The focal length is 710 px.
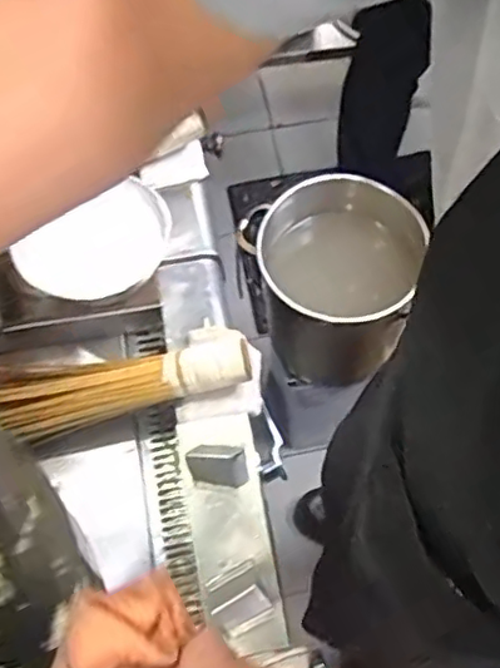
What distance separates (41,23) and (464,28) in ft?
0.592

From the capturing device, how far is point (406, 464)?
16.91 inches

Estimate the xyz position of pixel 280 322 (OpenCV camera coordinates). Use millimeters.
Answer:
(56, -12, 1240)

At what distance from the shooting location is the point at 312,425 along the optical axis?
1.441 metres

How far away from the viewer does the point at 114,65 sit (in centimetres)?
34.4

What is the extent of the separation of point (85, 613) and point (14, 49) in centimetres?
30.2

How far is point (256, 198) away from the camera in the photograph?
1.783 metres

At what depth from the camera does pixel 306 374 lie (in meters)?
1.236

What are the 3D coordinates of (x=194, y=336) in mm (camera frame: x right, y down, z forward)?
(-60, 9, 831)

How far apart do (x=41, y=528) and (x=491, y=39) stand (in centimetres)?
47.6

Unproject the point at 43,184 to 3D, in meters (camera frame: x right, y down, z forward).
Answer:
(-0.092, -0.065, 0.345)

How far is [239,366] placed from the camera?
30.41 inches

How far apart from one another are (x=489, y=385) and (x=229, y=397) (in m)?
0.505

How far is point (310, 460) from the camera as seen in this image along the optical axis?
1.491 metres

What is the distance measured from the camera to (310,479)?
1488mm

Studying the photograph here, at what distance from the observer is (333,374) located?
1.206 meters
